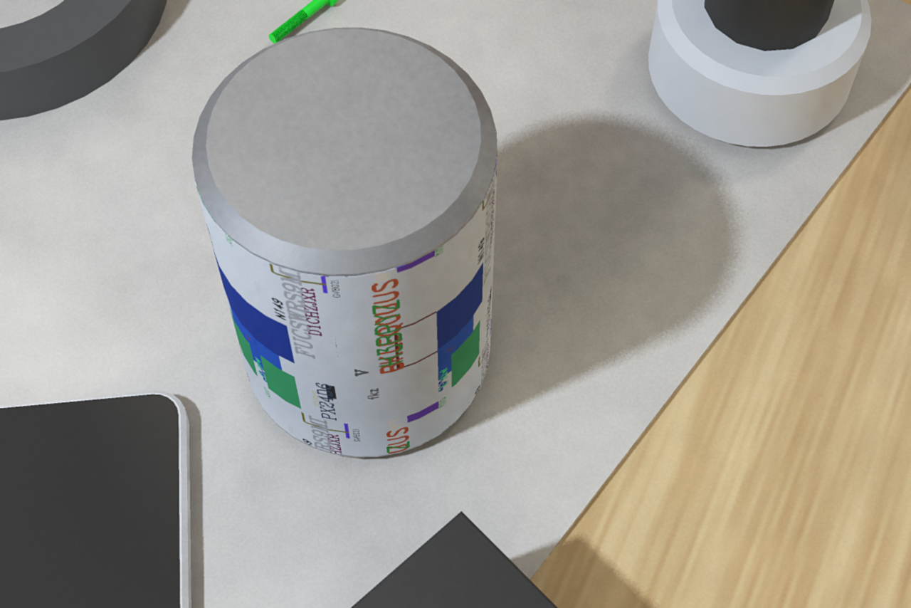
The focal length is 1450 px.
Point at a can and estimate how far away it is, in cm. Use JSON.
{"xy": [354, 234], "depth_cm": 33.4}
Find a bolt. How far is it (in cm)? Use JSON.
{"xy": [299, 18], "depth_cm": 50.4}
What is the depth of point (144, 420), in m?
0.42
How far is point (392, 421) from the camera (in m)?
0.40
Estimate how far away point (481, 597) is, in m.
0.35
